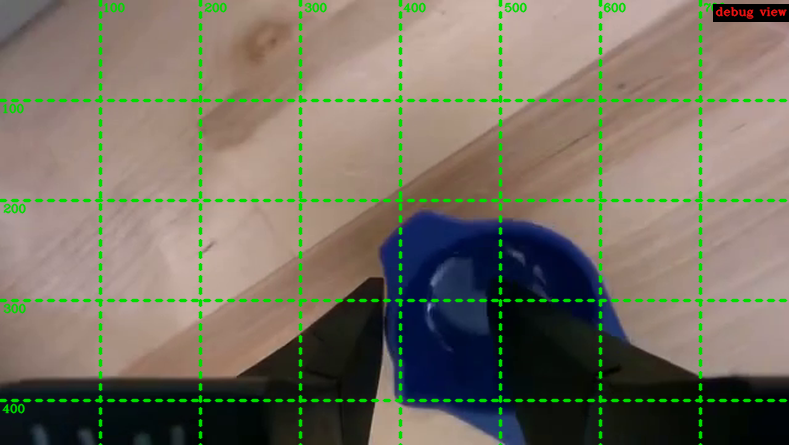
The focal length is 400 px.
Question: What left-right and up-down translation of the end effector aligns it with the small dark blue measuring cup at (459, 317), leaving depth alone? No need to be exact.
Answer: 6 millimeters to the right; 4 millimeters down

